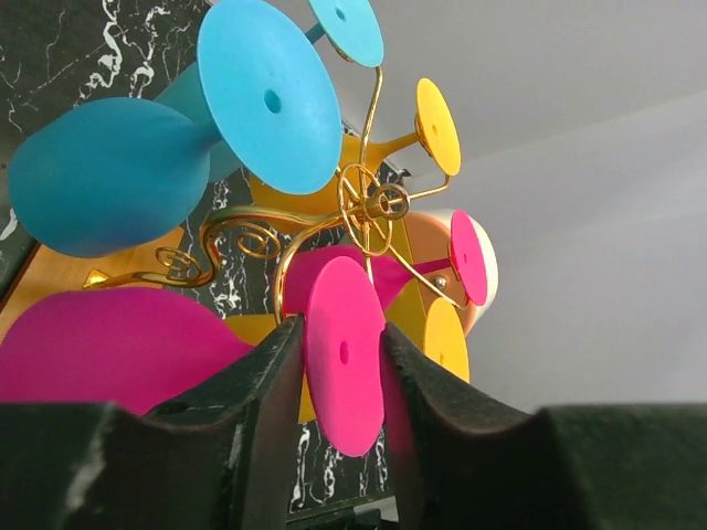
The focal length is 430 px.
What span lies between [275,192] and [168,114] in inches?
7.09

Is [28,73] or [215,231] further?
[28,73]

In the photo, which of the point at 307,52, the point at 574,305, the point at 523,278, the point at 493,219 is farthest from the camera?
the point at 493,219

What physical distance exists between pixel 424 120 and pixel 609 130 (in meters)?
0.773

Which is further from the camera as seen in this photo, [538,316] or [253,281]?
[538,316]

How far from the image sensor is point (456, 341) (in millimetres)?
273

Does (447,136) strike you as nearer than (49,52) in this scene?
Yes

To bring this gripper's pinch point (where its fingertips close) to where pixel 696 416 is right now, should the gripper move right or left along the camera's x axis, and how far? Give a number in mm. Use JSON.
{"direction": "right", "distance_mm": 29}

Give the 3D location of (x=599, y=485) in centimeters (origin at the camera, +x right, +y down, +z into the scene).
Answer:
(1.8, 1.5, 3.0)

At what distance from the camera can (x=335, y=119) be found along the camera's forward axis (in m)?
0.192

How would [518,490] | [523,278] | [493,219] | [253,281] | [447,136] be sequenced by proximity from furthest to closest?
[493,219] > [523,278] > [253,281] > [447,136] > [518,490]

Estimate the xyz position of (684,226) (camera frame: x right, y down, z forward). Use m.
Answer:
(0.591, -0.071, 0.745)

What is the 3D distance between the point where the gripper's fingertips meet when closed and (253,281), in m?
0.473

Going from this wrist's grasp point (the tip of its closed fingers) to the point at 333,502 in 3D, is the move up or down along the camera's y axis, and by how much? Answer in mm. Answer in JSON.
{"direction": "down", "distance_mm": 343}

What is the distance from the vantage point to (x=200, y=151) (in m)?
0.200

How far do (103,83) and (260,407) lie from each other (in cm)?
52.2

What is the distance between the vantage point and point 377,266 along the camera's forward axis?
1.148 ft

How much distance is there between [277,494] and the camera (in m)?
0.086

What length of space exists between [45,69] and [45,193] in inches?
12.04

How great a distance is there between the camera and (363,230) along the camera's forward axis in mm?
254

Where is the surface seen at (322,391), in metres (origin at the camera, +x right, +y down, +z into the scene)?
(-0.008, 0.042, 0.147)

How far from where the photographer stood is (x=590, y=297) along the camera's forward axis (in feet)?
2.630

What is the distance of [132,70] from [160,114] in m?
0.383

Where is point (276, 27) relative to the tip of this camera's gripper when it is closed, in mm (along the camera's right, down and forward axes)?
(-25, -112, 18)

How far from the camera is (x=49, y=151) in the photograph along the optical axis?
0.205m

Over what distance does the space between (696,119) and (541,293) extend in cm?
42.1

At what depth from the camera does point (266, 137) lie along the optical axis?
15.6cm
